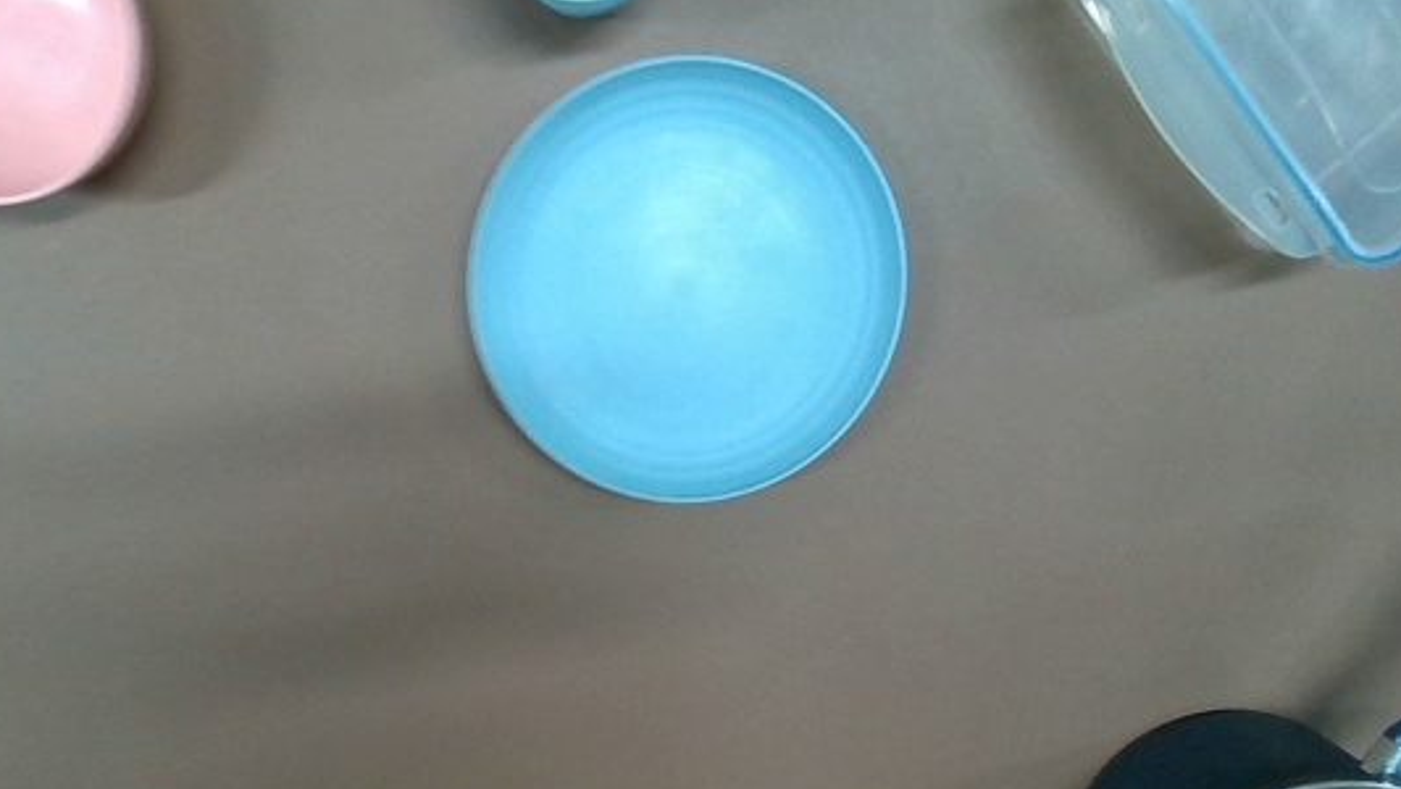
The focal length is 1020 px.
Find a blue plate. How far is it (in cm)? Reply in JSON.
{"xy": [687, 259], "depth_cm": 48.5}
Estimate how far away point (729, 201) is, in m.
0.48
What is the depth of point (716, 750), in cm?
54.9
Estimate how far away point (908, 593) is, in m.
0.53
